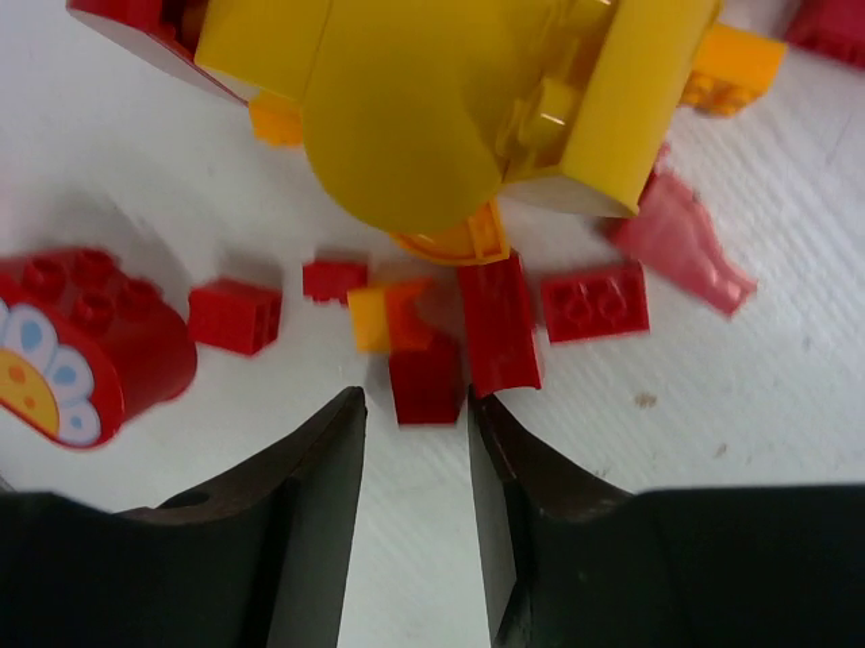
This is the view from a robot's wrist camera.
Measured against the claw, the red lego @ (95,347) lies left.
